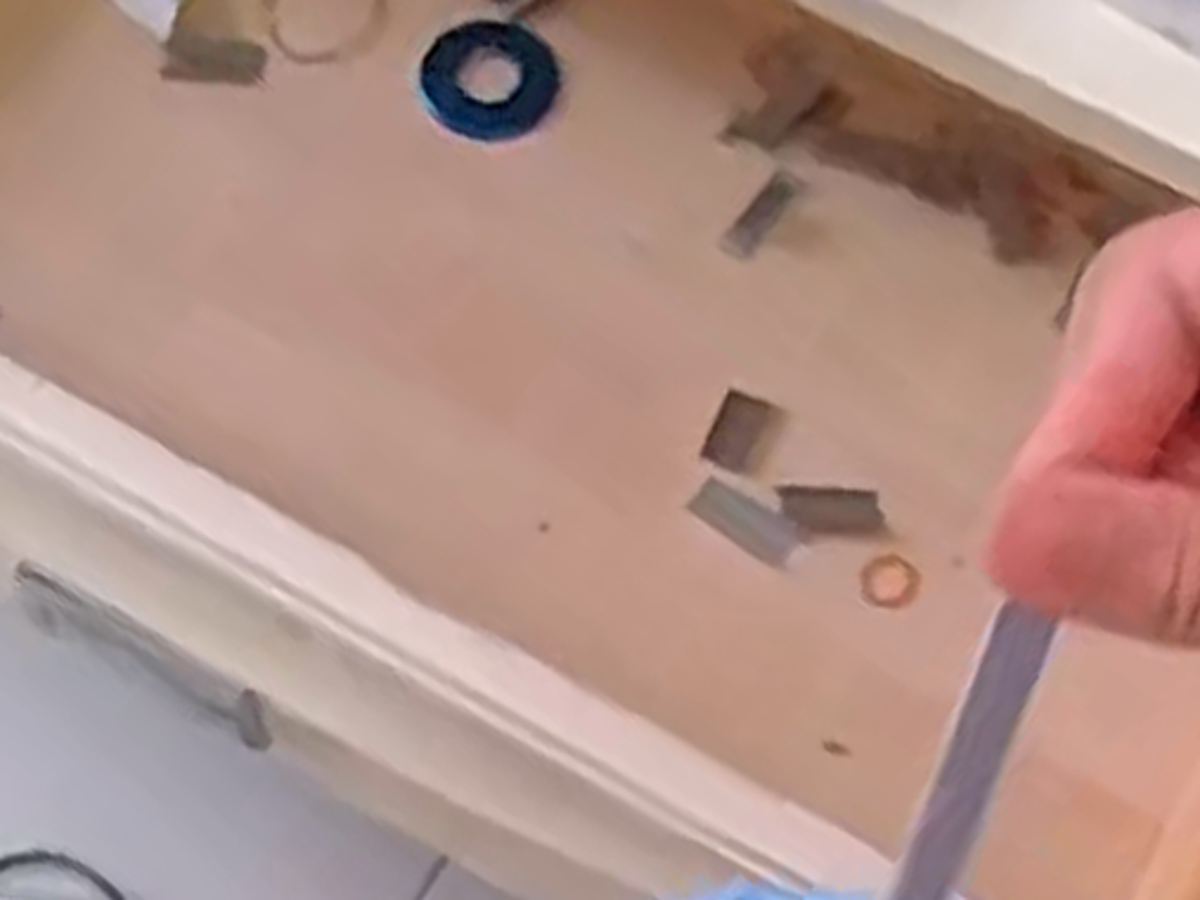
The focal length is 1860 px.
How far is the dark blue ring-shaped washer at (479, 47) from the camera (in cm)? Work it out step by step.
Endpoints: (417, 81), (561, 81)
Actual size ≈ 4.7 cm
Size in the image = 561 - 417 = 144 px
Depth = focal length * actual size / size in the image = 1860 * 4.7 / 144 = 60.7 cm
